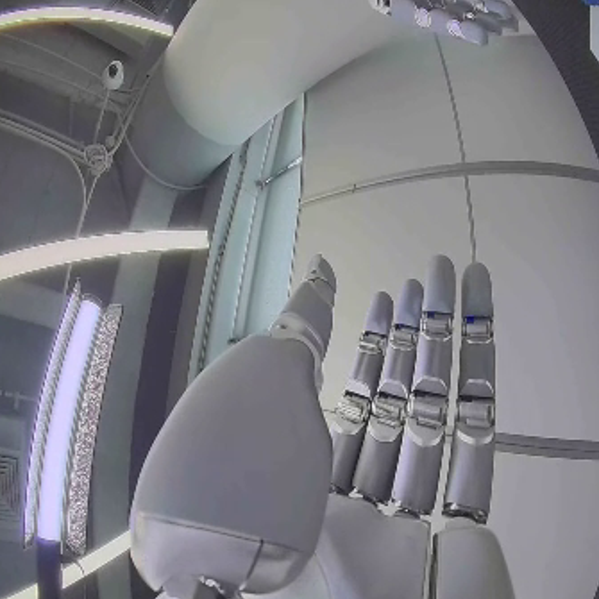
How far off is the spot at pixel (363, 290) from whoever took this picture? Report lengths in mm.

~1053 mm

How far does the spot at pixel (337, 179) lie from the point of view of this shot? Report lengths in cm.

~128 cm

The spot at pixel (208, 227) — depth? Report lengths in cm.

~195 cm

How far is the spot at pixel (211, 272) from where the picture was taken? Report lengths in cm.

~188 cm

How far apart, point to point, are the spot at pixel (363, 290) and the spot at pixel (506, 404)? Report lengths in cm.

~68 cm

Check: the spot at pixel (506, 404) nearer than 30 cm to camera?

no

